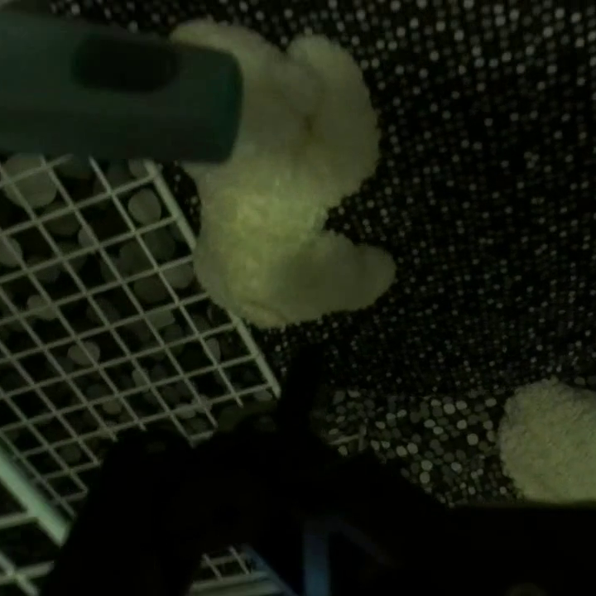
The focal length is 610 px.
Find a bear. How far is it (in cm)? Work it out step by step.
Pixel: (281, 248)
Endpoints: (269, 42), (301, 322)
Span in pixels = sqrt((301 - 269)^2 + (322 - 42)^2) = 282 px
Actual span ≈ 15.4 cm
Distance from the camera = focal length * actual span / span in pixels = 610 * 15.4 / 282 = 33.3 cm
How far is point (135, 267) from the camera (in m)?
0.386
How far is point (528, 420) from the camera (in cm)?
56.0
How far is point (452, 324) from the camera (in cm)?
40.5
